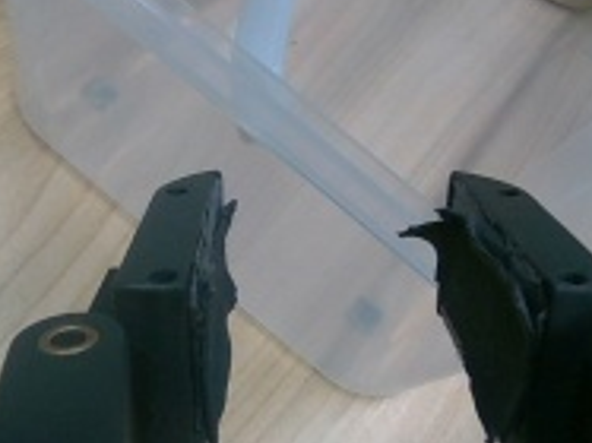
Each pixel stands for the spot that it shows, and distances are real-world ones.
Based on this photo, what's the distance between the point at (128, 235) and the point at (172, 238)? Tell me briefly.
Estimated: 5.5 inches.
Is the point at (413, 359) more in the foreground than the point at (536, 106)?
Yes.
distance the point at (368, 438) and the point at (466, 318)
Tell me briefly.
About 5.3 inches, straight-line.
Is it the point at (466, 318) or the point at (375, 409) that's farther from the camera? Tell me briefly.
That would be the point at (375, 409).
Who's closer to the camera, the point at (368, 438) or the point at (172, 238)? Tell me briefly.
The point at (172, 238).
